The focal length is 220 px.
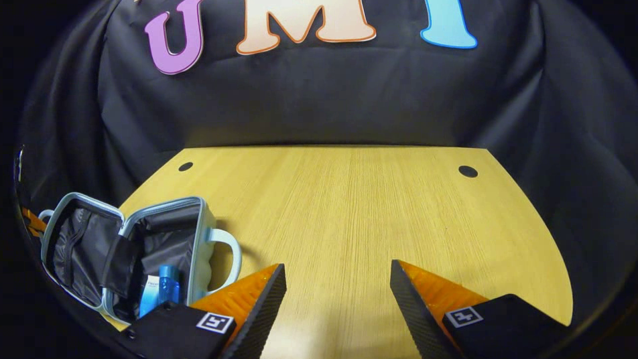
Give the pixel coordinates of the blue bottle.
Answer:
[166, 284]

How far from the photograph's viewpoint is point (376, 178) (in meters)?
0.497

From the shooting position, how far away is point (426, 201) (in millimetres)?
414

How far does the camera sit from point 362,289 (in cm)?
27.9

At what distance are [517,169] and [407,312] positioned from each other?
896mm

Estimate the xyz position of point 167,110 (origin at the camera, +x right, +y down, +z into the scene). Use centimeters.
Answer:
(-55.6, -27.7, 59.5)

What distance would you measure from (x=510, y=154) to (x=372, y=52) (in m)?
0.638

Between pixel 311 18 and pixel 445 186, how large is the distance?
0.582 metres

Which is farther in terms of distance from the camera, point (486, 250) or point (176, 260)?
point (176, 260)

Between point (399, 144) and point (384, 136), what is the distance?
0.054 metres

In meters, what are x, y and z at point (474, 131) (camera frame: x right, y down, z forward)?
(0.484, -0.172, 0.531)

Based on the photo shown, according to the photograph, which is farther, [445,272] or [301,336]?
[445,272]

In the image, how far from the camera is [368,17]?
1.239ft

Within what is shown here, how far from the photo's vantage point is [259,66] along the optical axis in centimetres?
49.2

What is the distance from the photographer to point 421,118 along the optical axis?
0.537m

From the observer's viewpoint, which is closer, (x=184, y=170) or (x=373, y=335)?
(x=373, y=335)

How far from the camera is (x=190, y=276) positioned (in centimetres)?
23.2

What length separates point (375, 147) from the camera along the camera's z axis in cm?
61.8

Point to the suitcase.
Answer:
(127, 247)
